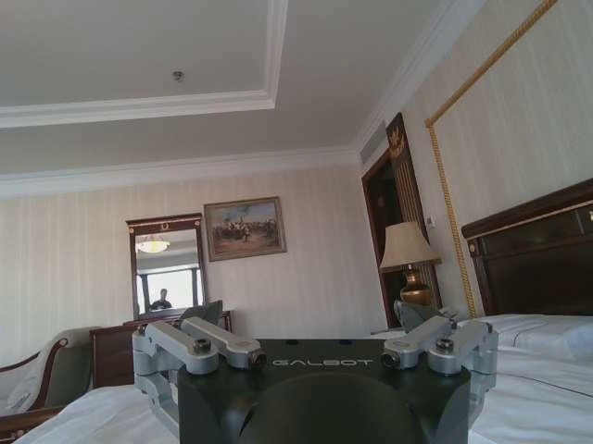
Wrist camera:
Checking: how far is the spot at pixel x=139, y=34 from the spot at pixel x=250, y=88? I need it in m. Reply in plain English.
A string stretched from the spot at pixel x=139, y=34 to the spot at pixel x=250, y=88 would measure 0.956 meters.
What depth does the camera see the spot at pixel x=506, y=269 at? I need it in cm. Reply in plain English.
Seen from the camera, the spot at pixel x=506, y=269 lies at a depth of 188.8 centimeters.
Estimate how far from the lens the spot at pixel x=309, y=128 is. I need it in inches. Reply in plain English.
From the viewpoint of this photo, the spot at pixel x=309, y=128 is 139.8 inches away.
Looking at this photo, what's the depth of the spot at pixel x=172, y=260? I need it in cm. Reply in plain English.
Along the camera's viewing axis, the spot at pixel x=172, y=260 is 361.4 centimeters out.
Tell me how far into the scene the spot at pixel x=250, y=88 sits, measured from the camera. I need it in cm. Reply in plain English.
The spot at pixel x=250, y=88 appears at a camera distance of 296.4 centimeters.
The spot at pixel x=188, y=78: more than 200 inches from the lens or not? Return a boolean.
False
